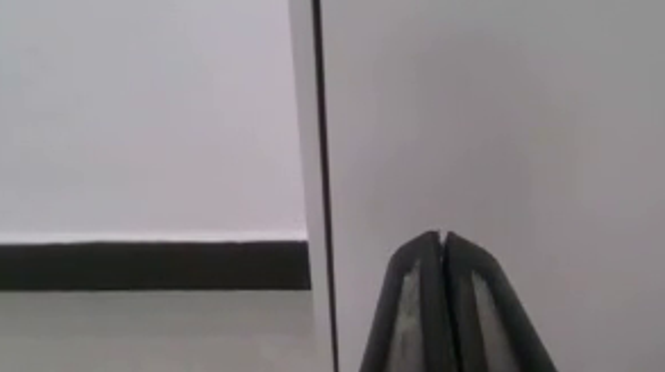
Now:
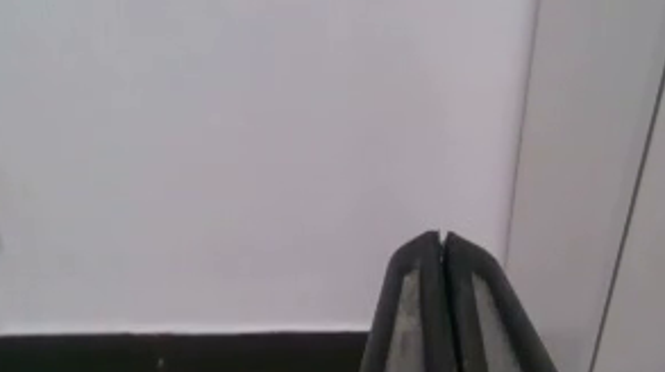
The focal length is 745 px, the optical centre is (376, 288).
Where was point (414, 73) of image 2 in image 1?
out of view
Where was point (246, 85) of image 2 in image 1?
out of view
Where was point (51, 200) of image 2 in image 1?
out of view
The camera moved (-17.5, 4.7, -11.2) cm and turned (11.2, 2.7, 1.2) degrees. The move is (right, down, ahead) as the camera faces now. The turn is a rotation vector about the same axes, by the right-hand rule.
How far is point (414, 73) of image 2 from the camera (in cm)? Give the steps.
In image 1: out of view, so can't triangulate
Estimated depth ≈ 57.6 cm
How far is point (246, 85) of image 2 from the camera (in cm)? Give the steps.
In image 1: out of view, so can't triangulate
Estimated depth ≈ 57.4 cm
